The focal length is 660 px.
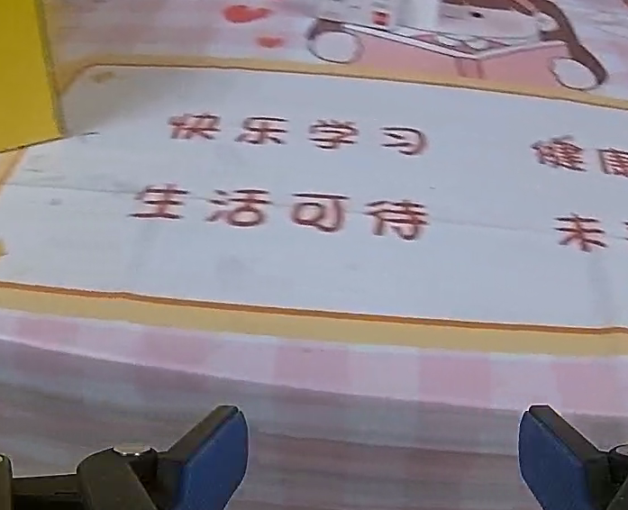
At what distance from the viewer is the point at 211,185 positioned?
12.57 inches

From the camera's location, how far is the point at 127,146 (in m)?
0.341

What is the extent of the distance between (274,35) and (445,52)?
115 millimetres

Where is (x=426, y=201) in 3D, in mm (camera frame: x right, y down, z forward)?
(53, -25, 316)

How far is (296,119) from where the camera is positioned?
362mm

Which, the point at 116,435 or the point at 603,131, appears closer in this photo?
the point at 116,435

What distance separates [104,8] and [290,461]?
373 millimetres

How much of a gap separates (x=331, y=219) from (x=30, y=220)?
0.142 metres

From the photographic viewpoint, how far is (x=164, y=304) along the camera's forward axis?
0.868 feet

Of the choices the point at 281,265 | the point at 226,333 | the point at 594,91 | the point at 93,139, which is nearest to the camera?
the point at 226,333

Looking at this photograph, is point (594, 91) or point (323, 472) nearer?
point (323, 472)

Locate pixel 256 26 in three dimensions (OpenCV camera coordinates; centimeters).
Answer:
(-4.2, -15.8, 44.8)

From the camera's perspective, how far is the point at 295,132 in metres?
0.353

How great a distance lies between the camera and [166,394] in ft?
0.814

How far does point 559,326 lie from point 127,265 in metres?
0.182

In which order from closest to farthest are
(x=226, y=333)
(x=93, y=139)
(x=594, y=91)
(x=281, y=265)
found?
(x=226, y=333) → (x=281, y=265) → (x=93, y=139) → (x=594, y=91)

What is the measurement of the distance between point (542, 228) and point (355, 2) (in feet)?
0.752

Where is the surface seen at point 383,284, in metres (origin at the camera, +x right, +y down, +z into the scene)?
(0.028, 0.012, 0.277)

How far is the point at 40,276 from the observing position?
273mm

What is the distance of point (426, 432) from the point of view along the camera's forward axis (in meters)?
0.241

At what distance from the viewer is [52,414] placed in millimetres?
266

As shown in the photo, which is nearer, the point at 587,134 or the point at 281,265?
the point at 281,265

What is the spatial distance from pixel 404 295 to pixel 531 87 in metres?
0.204
